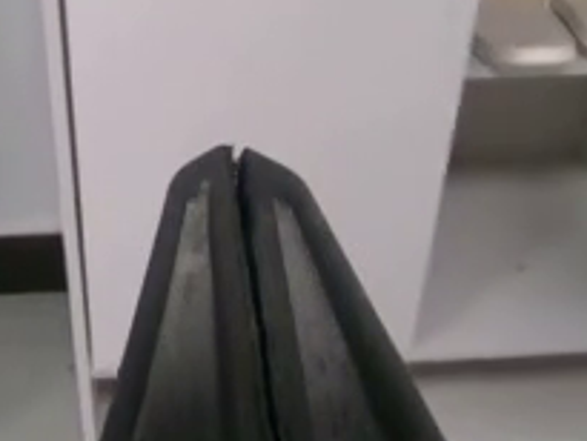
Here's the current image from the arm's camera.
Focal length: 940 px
From the viewpoint of this photo, point (473, 101) is 88 centimetres away.
Between point (193, 4) and point (422, 219), the lens is nearest to point (193, 4).
The depth of point (448, 55) is 58 centimetres.
